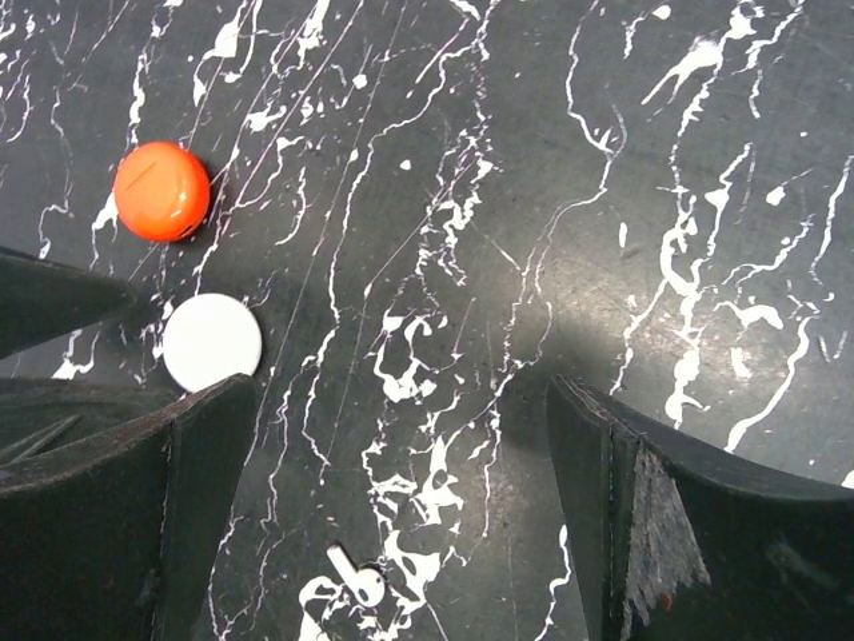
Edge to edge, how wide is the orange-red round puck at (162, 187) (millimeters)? Best guess: 48 millimeters.
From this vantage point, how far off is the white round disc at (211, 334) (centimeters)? The camera is 25.0 centimeters from the white round disc at (211, 334).
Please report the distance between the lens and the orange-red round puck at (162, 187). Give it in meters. Depth: 0.252 meters.
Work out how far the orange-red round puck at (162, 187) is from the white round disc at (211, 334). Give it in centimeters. Around 7.5 centimeters, point to point.
